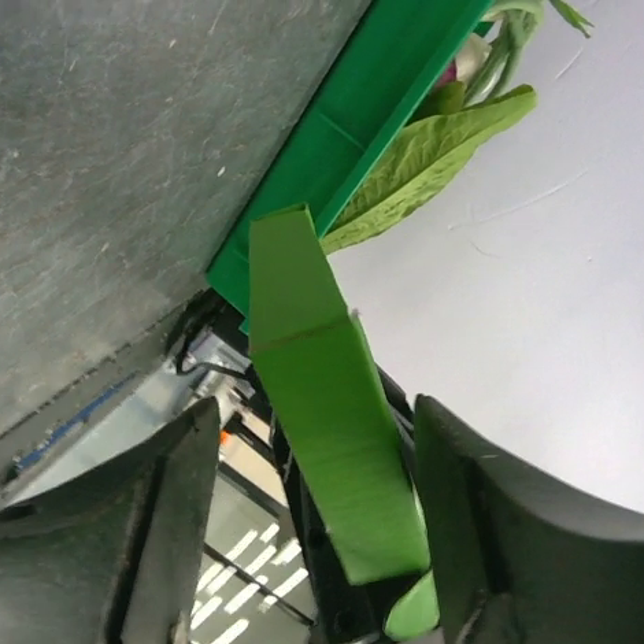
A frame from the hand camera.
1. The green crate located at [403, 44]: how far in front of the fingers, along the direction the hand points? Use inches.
roughly 10.8 inches
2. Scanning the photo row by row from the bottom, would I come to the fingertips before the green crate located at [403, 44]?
yes
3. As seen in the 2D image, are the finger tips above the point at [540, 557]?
yes
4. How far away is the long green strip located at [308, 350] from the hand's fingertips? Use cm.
roughly 3.0 centimeters
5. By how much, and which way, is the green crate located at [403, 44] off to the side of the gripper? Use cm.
5.5 centimeters right
